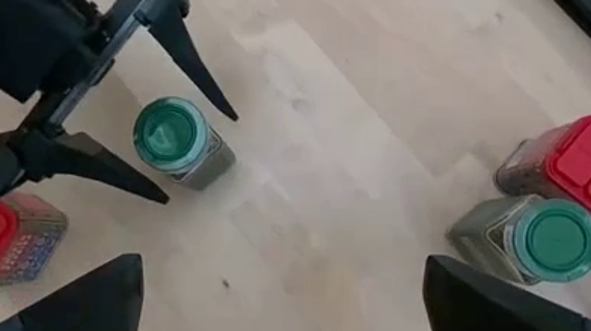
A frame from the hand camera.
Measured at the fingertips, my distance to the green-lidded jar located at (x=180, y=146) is 190 mm.
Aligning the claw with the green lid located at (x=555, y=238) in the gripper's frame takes 159 mm to the right and 59 mm down.
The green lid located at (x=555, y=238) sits 258 mm from the camera.
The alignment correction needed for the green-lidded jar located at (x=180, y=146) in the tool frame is 44 mm to the left and 22 mm down.
